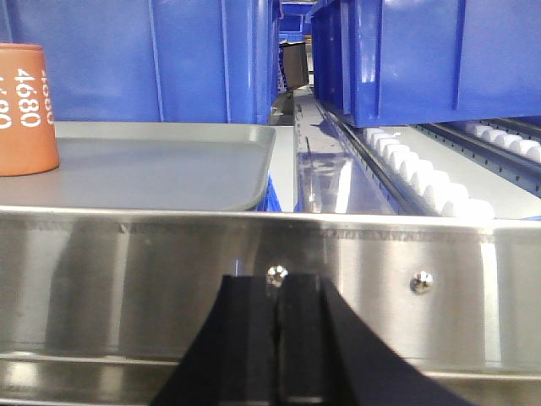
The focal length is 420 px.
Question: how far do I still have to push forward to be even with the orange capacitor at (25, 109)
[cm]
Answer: 16.9

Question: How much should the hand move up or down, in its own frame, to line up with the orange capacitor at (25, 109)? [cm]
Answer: 2.2 up

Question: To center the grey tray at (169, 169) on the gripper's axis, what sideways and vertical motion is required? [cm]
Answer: 7.4 left / 2.9 down

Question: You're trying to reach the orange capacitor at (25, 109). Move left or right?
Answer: left

